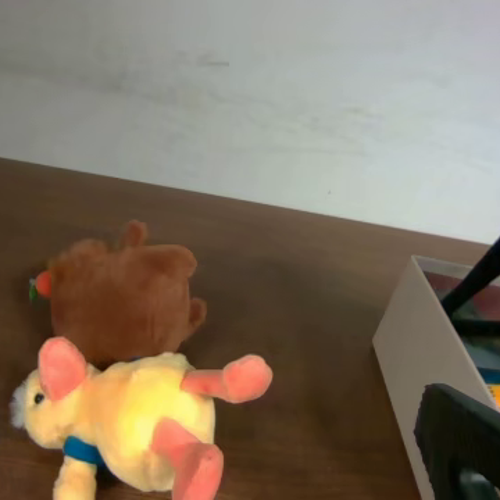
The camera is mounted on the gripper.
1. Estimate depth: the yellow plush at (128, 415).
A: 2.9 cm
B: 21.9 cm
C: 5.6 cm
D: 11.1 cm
B
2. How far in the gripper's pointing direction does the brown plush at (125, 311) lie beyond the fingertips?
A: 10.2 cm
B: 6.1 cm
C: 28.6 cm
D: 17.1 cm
D
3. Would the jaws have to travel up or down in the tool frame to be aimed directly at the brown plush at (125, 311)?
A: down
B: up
A
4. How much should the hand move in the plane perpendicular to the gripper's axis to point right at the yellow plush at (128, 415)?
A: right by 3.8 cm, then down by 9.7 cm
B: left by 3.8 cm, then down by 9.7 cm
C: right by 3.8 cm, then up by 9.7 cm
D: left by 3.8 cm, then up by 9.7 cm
B
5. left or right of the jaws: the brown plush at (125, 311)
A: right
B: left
B
